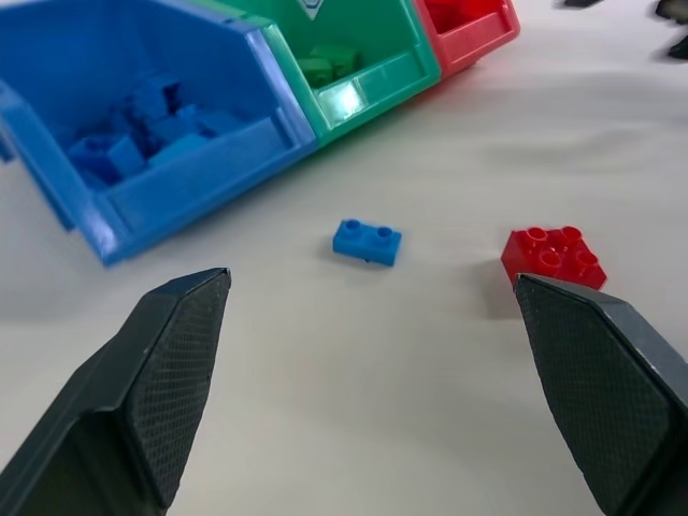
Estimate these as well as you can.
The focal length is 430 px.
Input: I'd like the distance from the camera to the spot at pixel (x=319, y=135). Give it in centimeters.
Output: It's roughly 23.4 centimeters from the lens.
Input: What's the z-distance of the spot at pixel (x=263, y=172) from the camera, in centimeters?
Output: Approximately 21.6 centimeters.
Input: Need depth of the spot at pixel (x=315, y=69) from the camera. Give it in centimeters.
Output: Around 29.7 centimeters.
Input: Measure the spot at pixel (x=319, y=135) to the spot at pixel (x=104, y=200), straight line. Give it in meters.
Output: The distance is about 0.113 meters.
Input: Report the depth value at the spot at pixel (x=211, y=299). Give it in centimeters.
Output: Its depth is about 8.8 centimeters.
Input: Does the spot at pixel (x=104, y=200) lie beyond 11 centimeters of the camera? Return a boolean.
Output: true
